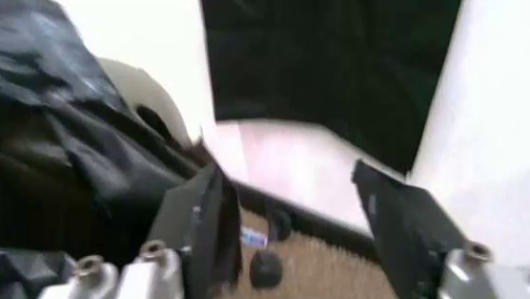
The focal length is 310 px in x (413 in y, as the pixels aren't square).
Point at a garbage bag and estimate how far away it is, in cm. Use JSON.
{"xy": [331, 40], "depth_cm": 37.9}
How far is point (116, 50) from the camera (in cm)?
59.9
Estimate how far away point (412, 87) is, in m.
0.36
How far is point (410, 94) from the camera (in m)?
0.36
